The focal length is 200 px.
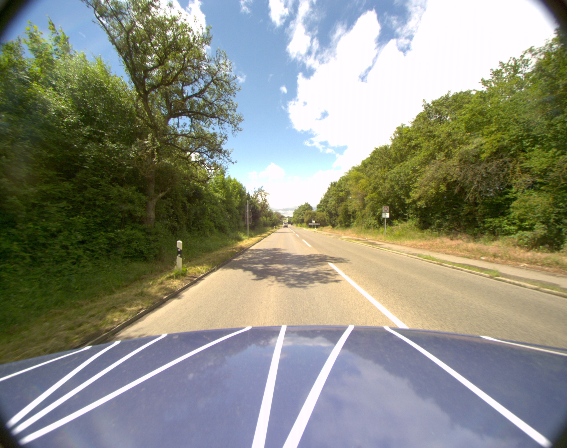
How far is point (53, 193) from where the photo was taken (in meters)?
5.83

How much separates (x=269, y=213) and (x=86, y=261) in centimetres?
6728

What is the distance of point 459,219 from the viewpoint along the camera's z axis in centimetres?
1206

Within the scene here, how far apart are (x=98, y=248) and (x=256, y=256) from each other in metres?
6.30

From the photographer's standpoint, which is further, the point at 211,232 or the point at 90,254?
the point at 211,232

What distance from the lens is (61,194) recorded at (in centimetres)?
594

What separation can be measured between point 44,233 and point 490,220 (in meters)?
17.0

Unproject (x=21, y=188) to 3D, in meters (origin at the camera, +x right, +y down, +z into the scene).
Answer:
(-7.03, -1.00, 5.33)

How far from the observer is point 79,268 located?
5.57 meters

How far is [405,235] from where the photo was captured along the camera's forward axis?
16203 millimetres

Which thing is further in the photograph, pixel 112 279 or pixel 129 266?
pixel 129 266

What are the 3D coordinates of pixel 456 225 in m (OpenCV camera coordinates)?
(10.28, -0.05, 11.89)

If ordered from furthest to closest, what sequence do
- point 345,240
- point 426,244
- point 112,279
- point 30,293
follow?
point 345,240, point 426,244, point 112,279, point 30,293

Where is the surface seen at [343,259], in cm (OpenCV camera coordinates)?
(264, 150, 898)

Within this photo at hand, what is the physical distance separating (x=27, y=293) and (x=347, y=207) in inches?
1225

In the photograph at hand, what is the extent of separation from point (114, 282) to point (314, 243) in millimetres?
12953

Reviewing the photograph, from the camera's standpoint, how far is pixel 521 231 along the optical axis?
28.7 feet

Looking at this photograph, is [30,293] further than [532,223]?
No

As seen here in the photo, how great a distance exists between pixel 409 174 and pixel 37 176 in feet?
60.0

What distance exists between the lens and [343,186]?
32550mm

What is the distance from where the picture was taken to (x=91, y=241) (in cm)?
636

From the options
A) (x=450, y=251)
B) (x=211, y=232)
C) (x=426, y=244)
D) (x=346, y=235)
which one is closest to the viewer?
(x=450, y=251)

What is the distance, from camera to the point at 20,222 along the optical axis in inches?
184
